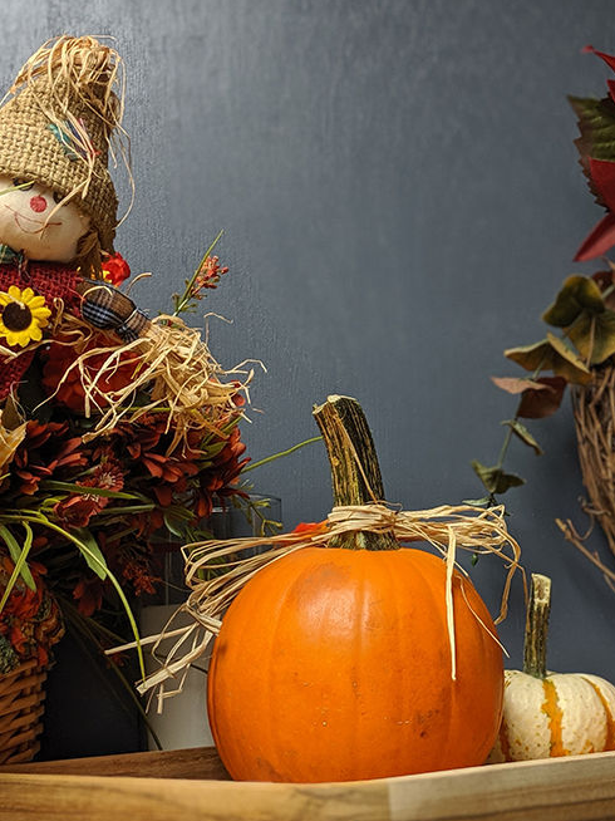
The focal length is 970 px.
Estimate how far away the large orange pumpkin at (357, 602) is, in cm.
54.7
